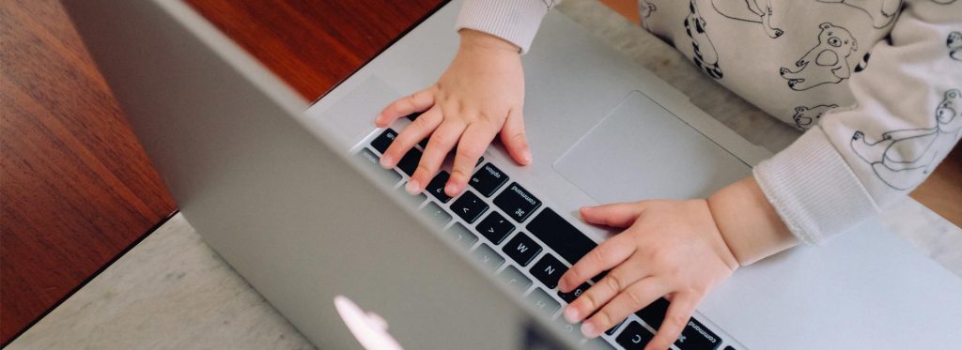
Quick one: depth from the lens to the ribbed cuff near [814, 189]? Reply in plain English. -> That's 55.8 centimeters.
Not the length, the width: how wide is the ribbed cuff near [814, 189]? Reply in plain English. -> Roughly 5.5 centimeters.
